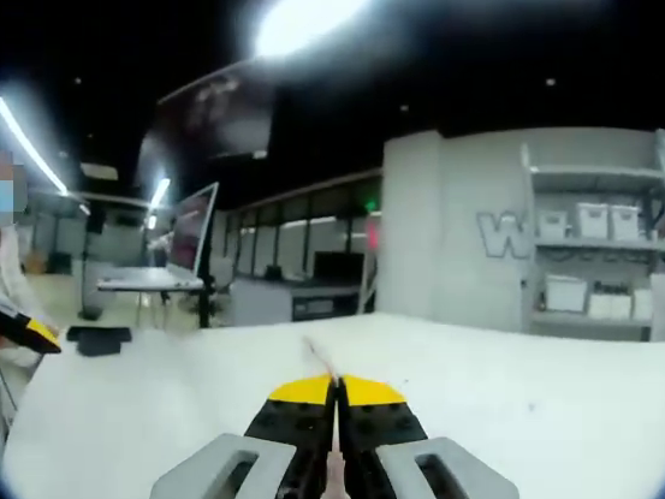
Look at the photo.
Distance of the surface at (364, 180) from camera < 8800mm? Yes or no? yes
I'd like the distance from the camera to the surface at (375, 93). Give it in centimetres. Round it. 229cm
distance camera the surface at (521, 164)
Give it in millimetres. 2057mm
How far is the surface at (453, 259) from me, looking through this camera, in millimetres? 2472mm
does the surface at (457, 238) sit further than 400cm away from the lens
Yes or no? no
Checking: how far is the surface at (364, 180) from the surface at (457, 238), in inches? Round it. 65in
